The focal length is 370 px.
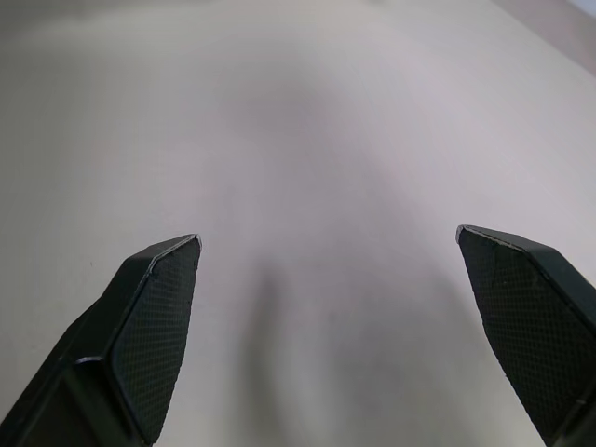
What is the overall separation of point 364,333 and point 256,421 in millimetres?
50

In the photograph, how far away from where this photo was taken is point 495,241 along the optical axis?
8.2 cm

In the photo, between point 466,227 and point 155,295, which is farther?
point 466,227

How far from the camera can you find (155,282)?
0.233 ft

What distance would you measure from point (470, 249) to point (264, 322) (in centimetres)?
7.8

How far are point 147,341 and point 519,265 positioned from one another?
0.241ft

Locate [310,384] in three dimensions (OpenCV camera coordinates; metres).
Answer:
(0.006, 0.056, 0.128)

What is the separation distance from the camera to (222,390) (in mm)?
121

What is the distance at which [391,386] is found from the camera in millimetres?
125

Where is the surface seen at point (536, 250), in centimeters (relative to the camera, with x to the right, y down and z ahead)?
(4.8, 0.5, 7.2)

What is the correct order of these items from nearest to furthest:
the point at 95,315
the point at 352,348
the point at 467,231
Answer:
1. the point at 95,315
2. the point at 467,231
3. the point at 352,348

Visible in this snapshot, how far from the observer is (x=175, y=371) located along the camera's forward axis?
0.079 metres

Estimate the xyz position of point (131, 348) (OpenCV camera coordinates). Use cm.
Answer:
(-2.7, 2.1, 6.1)

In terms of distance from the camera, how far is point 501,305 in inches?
3.13

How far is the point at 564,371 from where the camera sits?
61 mm

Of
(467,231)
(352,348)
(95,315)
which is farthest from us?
(352,348)

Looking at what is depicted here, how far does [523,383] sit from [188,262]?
0.077 metres

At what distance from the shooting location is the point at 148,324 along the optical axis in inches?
2.65

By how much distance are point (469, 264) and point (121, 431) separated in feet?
0.282

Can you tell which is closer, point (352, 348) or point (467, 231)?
point (467, 231)

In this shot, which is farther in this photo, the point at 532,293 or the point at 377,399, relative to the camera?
the point at 377,399

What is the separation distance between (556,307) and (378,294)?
90 millimetres

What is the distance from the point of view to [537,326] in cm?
6.7
